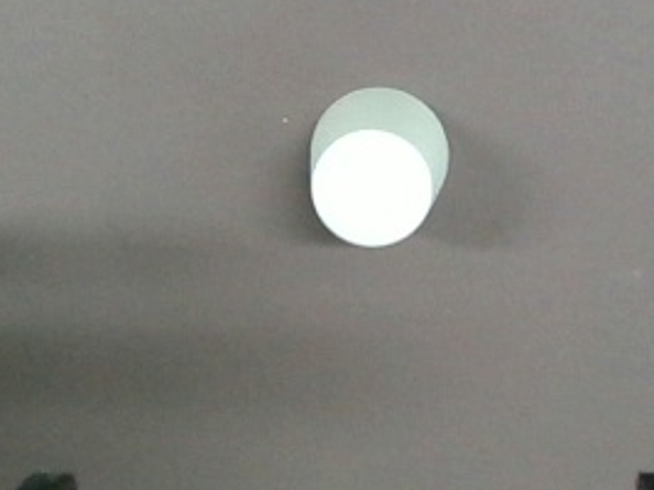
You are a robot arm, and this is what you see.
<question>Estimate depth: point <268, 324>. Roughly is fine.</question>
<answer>0.56 m</answer>
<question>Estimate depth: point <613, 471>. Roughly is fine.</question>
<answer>0.56 m</answer>
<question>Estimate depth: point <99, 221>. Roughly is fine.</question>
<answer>0.55 m</answer>
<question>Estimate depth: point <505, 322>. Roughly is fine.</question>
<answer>0.54 m</answer>
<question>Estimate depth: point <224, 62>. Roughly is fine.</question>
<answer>0.52 m</answer>
